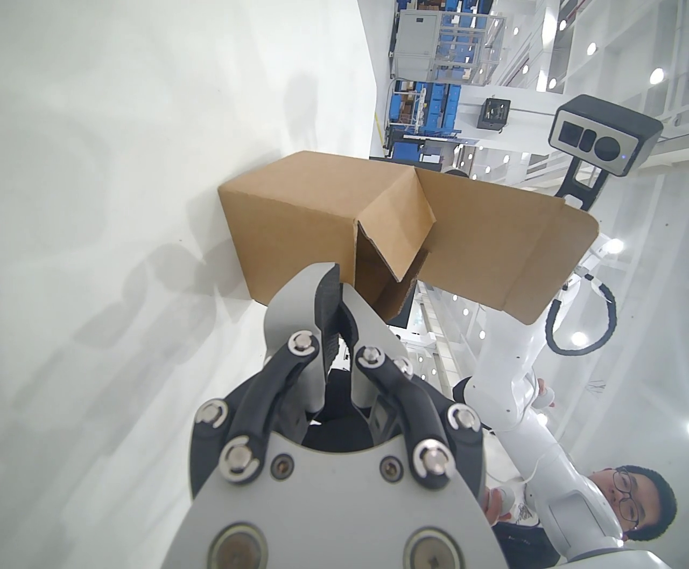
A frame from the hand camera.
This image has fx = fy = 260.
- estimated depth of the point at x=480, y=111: 615 centimetres
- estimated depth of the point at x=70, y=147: 7 centimetres
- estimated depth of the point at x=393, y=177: 15 centimetres
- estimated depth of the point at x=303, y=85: 21 centimetres
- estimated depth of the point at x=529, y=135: 597 centimetres
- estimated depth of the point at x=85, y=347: 8 centimetres
